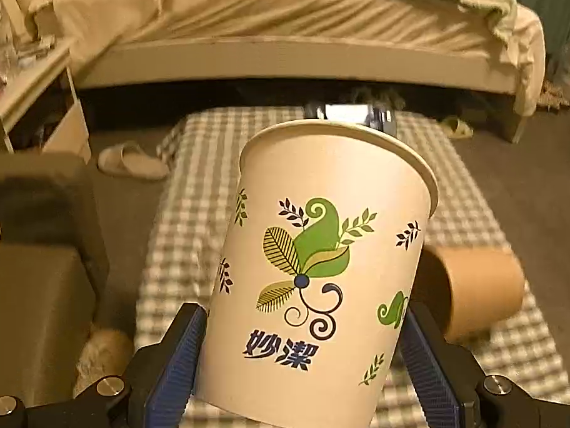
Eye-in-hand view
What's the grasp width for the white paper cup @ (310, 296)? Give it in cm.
5.5 cm

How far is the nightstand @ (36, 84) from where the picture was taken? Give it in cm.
83.7 cm or so.

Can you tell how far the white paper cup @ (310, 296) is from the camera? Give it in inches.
It's about 3.7 in away.

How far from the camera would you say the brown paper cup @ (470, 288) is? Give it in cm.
Its depth is about 27.4 cm.

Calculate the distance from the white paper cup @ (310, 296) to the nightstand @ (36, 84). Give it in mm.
Just about 1113 mm.

